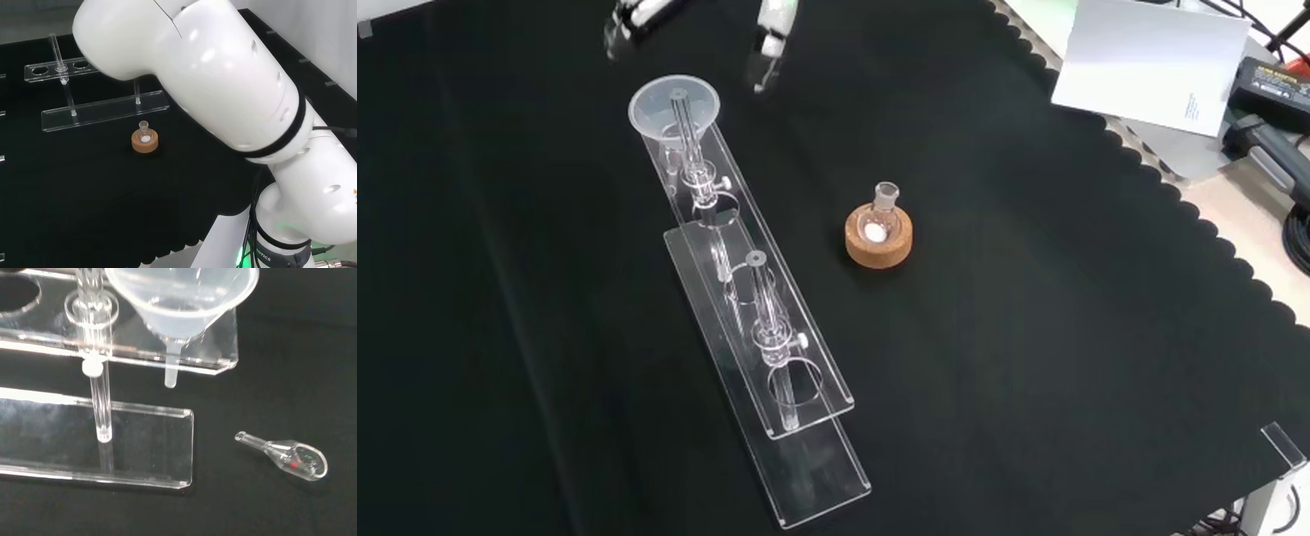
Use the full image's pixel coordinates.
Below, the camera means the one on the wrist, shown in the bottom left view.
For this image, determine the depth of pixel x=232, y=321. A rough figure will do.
24 centimeters

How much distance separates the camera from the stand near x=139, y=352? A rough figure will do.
22 centimeters

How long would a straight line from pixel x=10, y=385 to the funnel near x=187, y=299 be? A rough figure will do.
27 centimeters

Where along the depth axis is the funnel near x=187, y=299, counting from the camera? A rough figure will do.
24 centimeters

